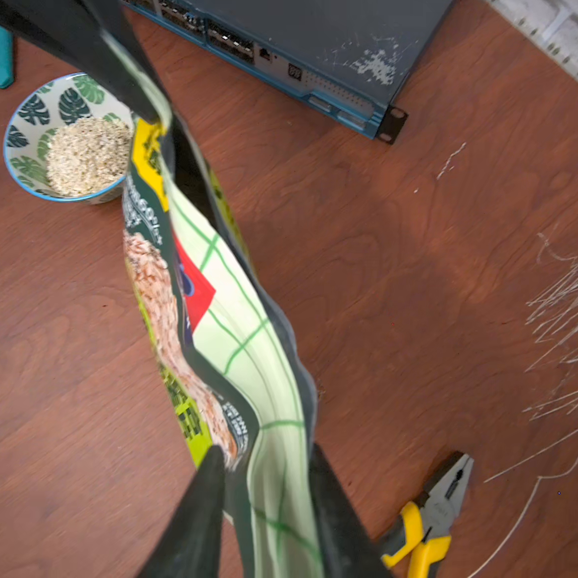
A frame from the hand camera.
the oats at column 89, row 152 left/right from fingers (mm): left 170
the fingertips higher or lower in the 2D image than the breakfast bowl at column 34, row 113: lower
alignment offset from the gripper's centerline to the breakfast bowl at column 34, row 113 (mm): left 218 / up 76
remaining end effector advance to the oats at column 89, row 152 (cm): 26.4
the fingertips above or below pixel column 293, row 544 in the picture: above
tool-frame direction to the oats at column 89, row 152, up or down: up
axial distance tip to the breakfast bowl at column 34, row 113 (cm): 27.2
